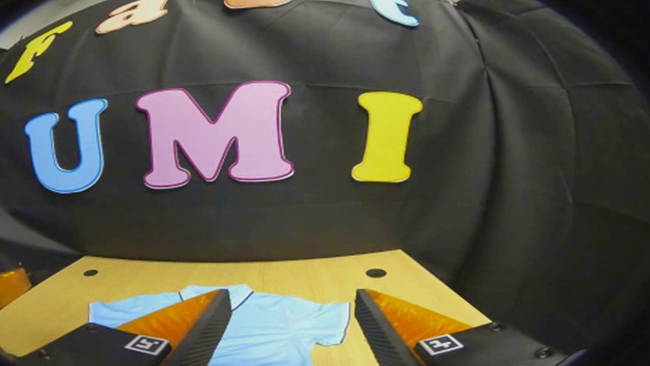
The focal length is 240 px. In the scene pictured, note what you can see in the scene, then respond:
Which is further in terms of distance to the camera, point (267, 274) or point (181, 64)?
point (267, 274)

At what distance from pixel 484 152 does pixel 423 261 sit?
0.464m

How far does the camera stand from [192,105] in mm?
442

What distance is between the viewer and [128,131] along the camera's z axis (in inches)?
16.28

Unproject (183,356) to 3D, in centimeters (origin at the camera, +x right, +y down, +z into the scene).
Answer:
(-4.9, 7.2, 5.2)

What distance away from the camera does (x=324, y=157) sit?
56.4 cm

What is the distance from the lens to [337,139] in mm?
554

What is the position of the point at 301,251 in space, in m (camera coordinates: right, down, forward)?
(-0.065, 0.218, 0.656)

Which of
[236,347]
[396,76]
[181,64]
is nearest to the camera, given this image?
[236,347]

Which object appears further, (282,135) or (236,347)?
(282,135)

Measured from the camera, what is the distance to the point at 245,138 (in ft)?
1.644

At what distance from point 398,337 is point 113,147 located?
2.209 feet

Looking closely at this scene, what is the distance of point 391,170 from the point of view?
61.6 cm

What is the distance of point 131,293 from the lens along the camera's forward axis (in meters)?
0.391

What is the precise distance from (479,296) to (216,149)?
96.3 centimetres

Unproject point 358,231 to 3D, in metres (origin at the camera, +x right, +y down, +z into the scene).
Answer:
(0.097, 0.154, 0.671)

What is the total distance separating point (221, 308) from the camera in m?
0.111

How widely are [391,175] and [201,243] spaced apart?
0.553 metres

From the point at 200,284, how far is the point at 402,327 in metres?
0.573

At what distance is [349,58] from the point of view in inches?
19.07

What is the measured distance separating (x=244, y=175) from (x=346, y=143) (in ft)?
0.826

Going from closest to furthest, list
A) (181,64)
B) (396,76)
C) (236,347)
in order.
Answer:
1. (236,347)
2. (181,64)
3. (396,76)
